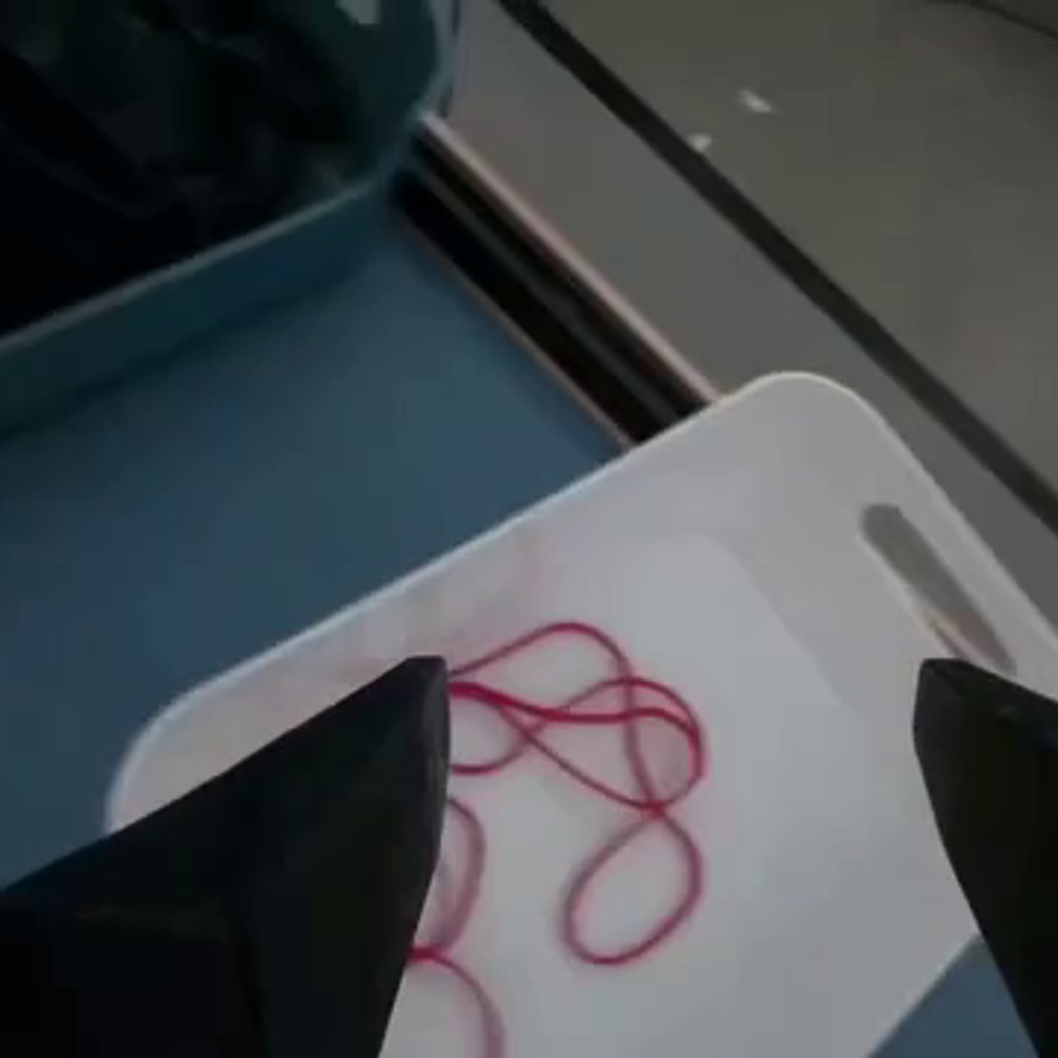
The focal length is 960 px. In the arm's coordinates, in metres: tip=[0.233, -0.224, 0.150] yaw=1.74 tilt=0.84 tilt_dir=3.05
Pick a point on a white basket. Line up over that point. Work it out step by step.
White basket: at (833, 615)
Spot straight below the gripper: (475, 860)
Gap right in the picture ≈ 0.097 m
Gap up in the picture ≈ 0.070 m
Picture right, in the arm's axes = (cos(yaw), sin(yaw)) = (cos(1.74), sin(1.74)) = (-0.168, 0.986)
Picture up, in the arm's axes = (-sin(yaw), cos(yaw)) = (-0.986, -0.168)
Move = gap right × picture right + gap up × picture up = 0.097 × (-0.168, 0.986) + 0.070 × (-0.986, -0.168) = (-0.085, 0.084) m
New position = tip + move = (0.233, -0.224) + (-0.085, 0.084) = (0.148, -0.140) m
Distance to move = √((-0.085)² + 0.084²) = 0.120 m
Lined up before moving (within 0.02 m)? 0.120 ≥ 0.02, so no
